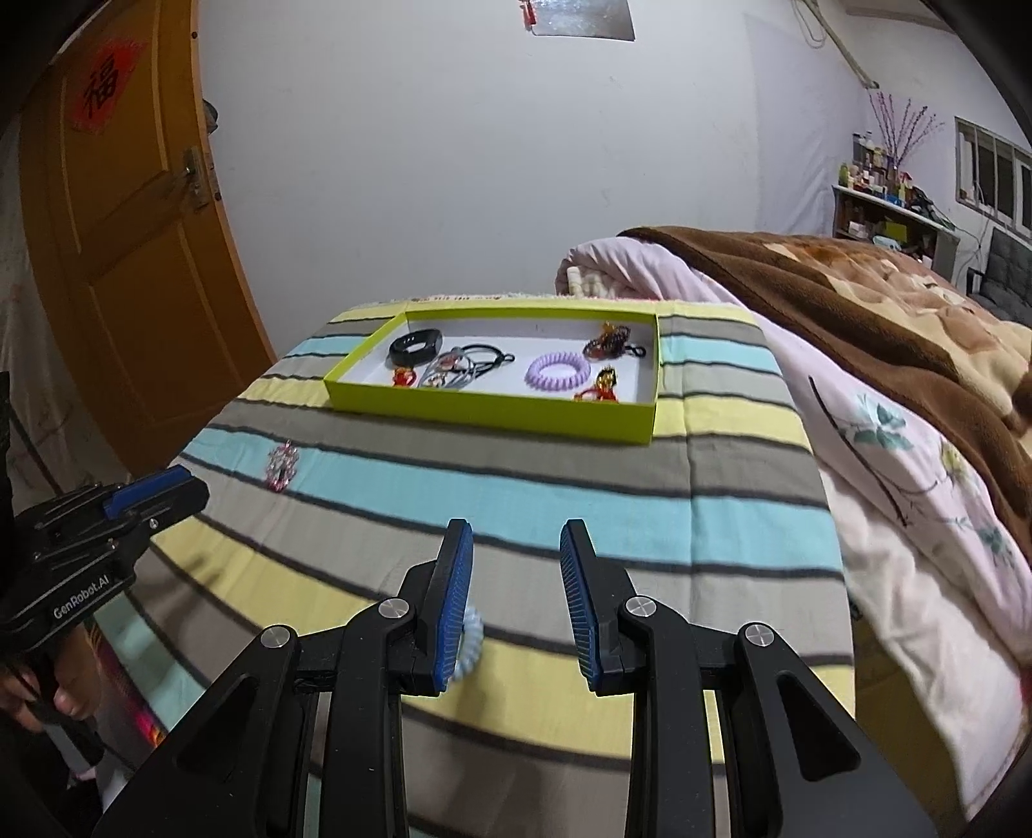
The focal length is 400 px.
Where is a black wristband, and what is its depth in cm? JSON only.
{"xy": [410, 356], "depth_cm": 37.0}
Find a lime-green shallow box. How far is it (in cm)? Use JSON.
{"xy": [496, 399], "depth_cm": 27.2}
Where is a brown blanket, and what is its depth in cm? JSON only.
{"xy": [825, 274], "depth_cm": 51.3}
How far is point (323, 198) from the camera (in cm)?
102.7
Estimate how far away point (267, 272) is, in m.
1.120
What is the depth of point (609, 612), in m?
0.079
